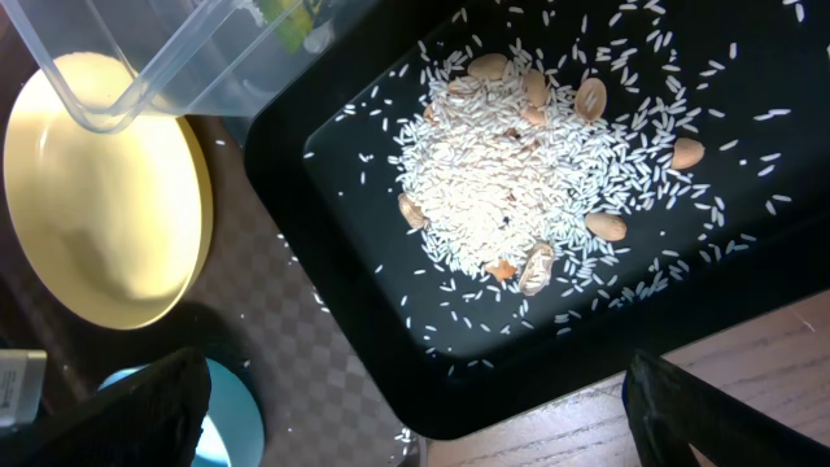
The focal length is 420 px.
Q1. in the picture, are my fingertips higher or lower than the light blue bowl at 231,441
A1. higher

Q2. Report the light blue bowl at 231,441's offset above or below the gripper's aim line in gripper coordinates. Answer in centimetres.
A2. down by 16.0

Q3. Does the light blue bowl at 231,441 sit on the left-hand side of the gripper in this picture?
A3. yes

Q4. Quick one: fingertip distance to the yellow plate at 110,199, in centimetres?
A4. 30.7

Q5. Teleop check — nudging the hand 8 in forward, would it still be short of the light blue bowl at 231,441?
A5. no

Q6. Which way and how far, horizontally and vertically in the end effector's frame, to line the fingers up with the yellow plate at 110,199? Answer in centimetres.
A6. left by 22.0, down by 3.3

